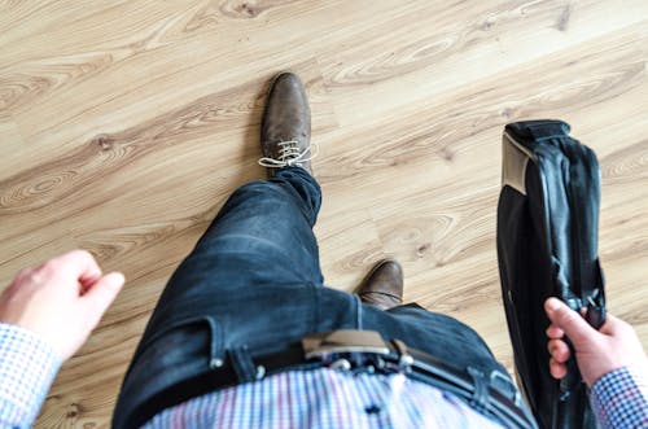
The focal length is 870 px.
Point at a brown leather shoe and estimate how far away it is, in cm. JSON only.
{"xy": [287, 126], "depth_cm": 166.4}
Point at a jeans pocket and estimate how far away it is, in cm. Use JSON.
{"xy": [185, 341], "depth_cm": 109.2}
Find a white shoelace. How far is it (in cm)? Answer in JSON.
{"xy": [289, 154], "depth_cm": 166.7}
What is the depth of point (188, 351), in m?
1.079
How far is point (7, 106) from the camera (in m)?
1.667
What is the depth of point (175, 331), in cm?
111.2
